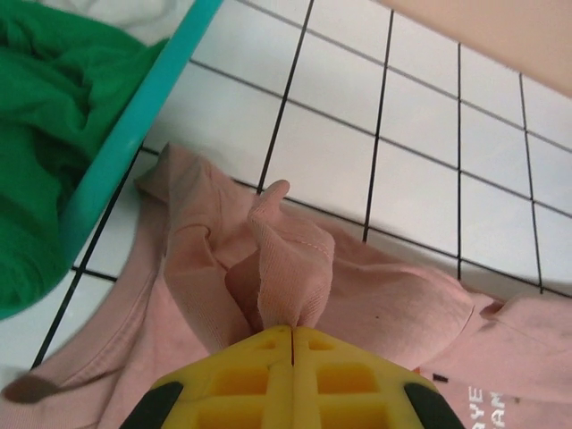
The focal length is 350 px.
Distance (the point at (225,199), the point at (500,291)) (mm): 271
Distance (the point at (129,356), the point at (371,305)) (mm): 161
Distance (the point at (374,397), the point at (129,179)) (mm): 245
